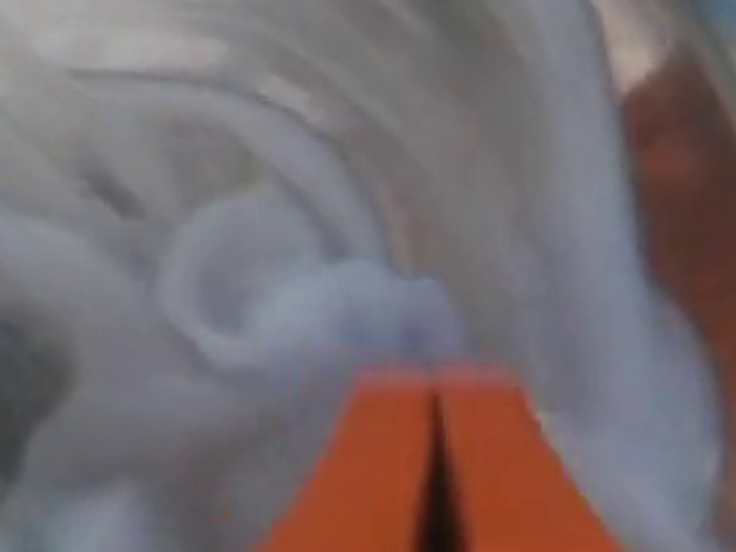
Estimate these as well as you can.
Operator: camera to point (325, 180) distance pls
[A] 12.3 cm [B] 17.7 cm [C] 6.0 cm [D] 8.6 cm
Robot: [A]
Operator: Compute the norm of the vector from point (395, 146) to point (602, 244).
Robot: 2.3 cm
Operator: Along the viewing direction, how far away is point (584, 32)?
[A] 7.4 cm [B] 4.4 cm [C] 20.9 cm [D] 12.4 cm
Robot: [D]
Operator: Camera distance of point (244, 117)?
[A] 12.1 cm [B] 22.9 cm
Robot: [A]
Operator: Estimate how far from the lens point (618, 130) is.
[A] 7.6 cm [B] 12.7 cm
Robot: [B]
Operator: What is the depth value of point (395, 146)?
[A] 12.4 cm [B] 21.2 cm [C] 7.3 cm [D] 4.3 cm
Robot: [A]
